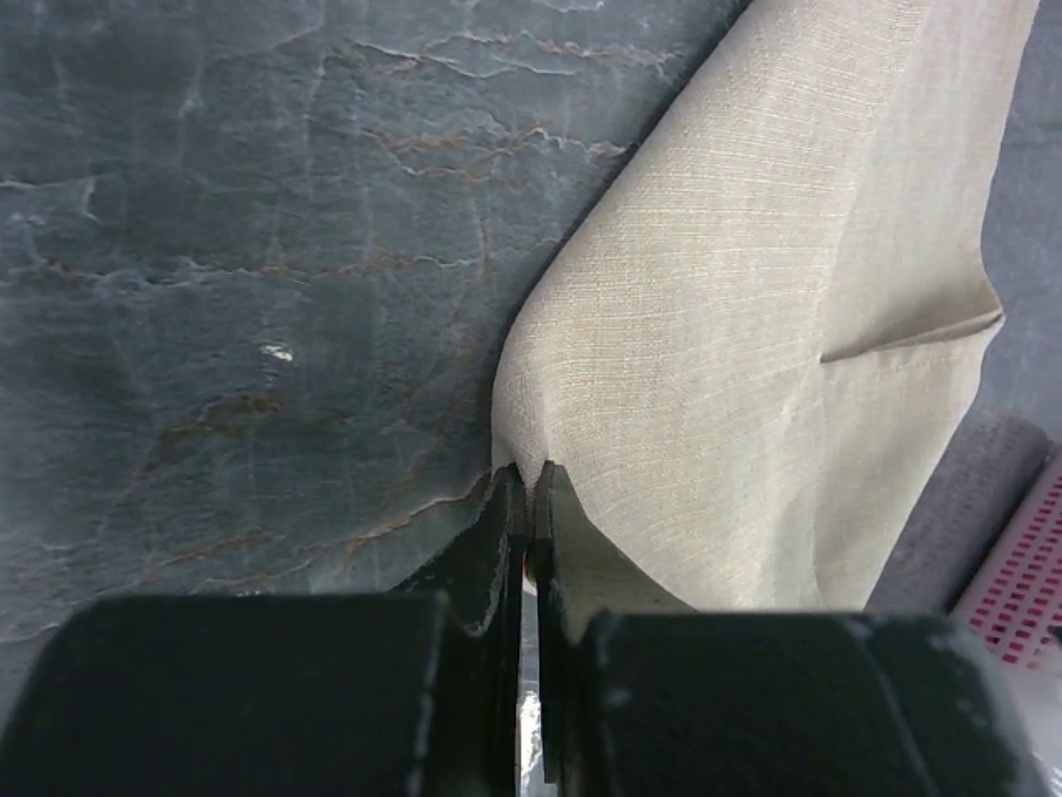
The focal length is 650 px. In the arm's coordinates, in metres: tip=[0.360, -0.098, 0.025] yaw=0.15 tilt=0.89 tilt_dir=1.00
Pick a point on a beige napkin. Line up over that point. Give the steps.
Beige napkin: pixel (742, 357)
Where the gripper would land: (490, 462)
Error right in the image ≈ 0.090 m
Error up in the image ≈ 0.017 m
Image right, in the arm's axes = (cos(yaw), sin(yaw)) = (cos(0.15), sin(0.15)) = (0.989, 0.149)
Image up, in the arm's axes = (-sin(yaw), cos(yaw)) = (-0.149, 0.989)
Move = error right · image right + error up · image up = 0.090 · (0.989, 0.149) + 0.017 · (-0.149, 0.989) = (0.086, 0.030) m
New position = tip + move = (0.360, -0.098) + (0.086, 0.030) = (0.446, -0.068) m
Length of the move = √(0.086² + 0.030²) = 0.091 m
Already lined up (within 0.02 m)? 0.091 ≥ 0.02, so no
